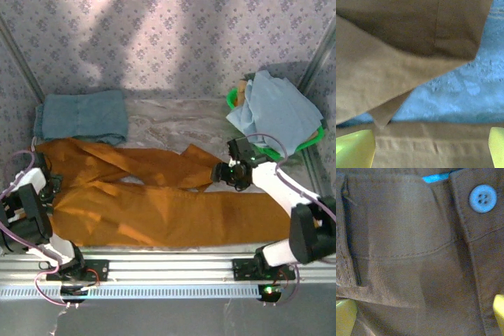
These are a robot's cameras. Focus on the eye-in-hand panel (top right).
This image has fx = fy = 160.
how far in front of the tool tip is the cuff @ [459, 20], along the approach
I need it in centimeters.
The cuff @ [459, 20] is 6.5 centimeters ahead.

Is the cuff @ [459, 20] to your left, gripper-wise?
No

